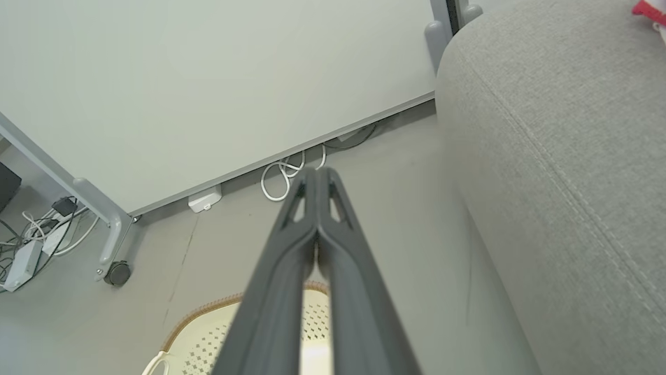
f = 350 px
<question>From where this photo was taken, how far away is pixel (582, 210)?
[a] 117 mm [b] 61 mm [c] 32 mm [d] 226 mm</question>
<answer>[d] 226 mm</answer>
<question>What's the range from the camera to pixel (644, 289)?
[a] 39 mm [b] 185 mm [c] 85 mm [d] 18 mm</question>
<answer>[b] 185 mm</answer>
<question>Depth reading at pixel (292, 47)?
[a] 206 mm [b] 377 mm [c] 692 mm</question>
<answer>[c] 692 mm</answer>
